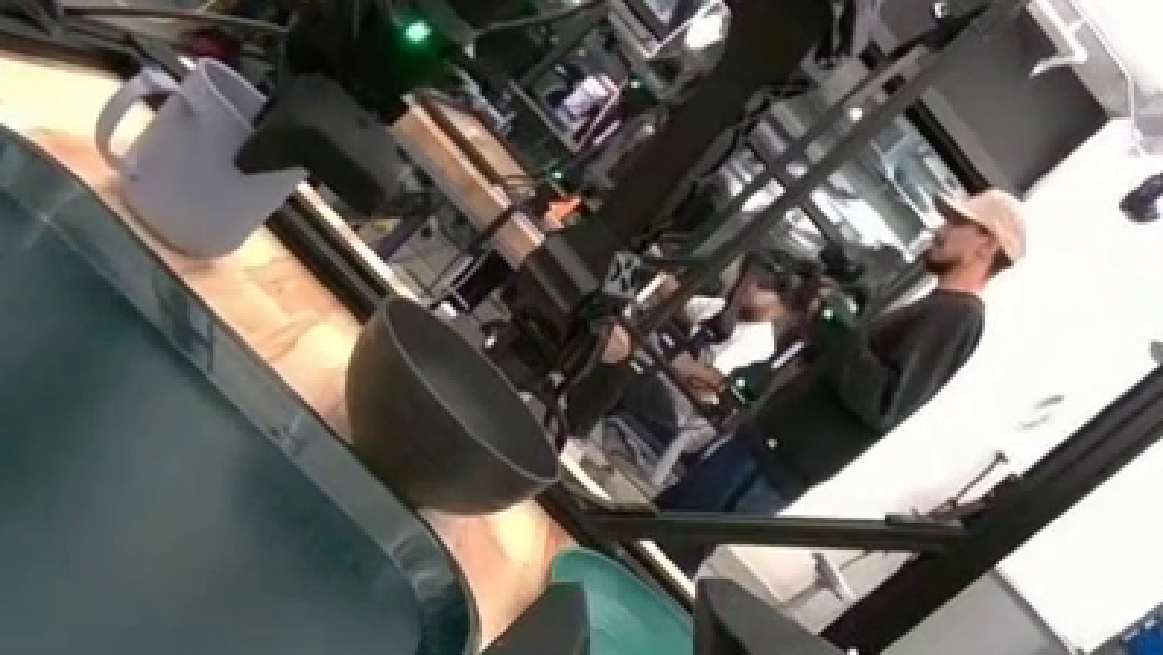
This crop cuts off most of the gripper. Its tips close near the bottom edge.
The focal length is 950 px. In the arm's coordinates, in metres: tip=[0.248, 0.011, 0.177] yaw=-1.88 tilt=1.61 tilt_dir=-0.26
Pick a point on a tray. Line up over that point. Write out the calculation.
Tray: at (27, 568)
Spot straight below the gripper: below the picture
Error right in the picture ≈ -0.076 m
Error up in the picture ≈ 0.183 m
Picture right, in the arm's axes = (cos(yaw), sin(yaw)) = (cos(-1.88), sin(-1.88)) = (-0.304, -0.953)
Picture up, in the arm's axes = (-sin(yaw), cos(yaw)) = (0.953, -0.304)
Move = error right · picture right + error up · picture up = -0.076 · (-0.304, -0.953) + 0.183 · (0.953, -0.304) = (0.198, 0.017) m
New position = tip + move = (0.248, 0.011) + (0.198, 0.017) = (0.446, 0.028) m
Length of the move = √(0.198² + 0.017²) = 0.199 m
Lined up already (within 0.02 m)? 0.199 ≥ 0.02, so no
